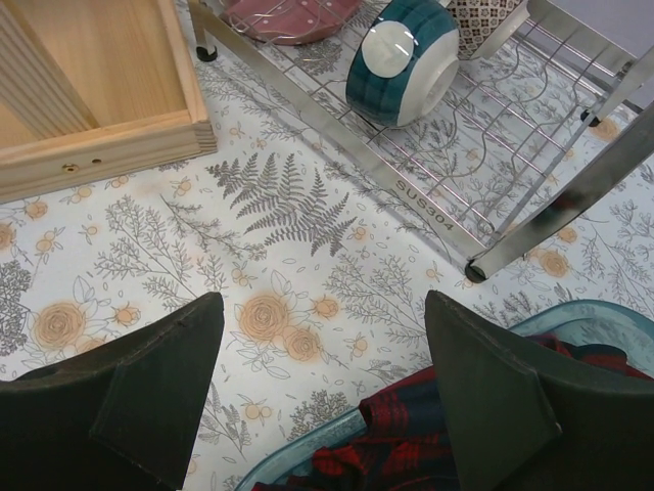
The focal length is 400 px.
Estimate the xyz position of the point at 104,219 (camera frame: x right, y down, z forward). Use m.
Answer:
(-0.209, -0.029, 0.374)

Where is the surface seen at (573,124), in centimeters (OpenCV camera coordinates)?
(29.3, -14.9, 47.2)

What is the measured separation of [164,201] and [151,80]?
0.482 ft

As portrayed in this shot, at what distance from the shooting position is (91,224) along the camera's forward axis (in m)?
0.371

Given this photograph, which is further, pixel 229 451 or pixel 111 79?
pixel 111 79

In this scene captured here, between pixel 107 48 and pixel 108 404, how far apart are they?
492 millimetres

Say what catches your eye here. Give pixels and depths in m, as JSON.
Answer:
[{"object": "teal basket", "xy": [308, 450], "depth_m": 0.242}, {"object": "teal bowl", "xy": [401, 62], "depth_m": 0.318}]

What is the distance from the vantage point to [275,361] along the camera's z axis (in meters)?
0.342

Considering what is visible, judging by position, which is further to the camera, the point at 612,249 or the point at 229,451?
the point at 612,249

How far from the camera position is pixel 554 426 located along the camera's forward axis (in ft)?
0.213

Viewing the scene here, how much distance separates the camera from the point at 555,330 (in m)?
0.289

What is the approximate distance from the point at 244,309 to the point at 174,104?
0.766 ft

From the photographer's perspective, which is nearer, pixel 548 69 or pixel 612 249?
pixel 612 249

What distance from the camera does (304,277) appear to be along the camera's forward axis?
0.371 meters

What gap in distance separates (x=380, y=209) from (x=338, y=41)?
0.754ft

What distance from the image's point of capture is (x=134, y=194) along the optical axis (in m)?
0.386

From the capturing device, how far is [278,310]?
0.358 metres

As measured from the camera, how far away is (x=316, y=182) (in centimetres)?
40.9
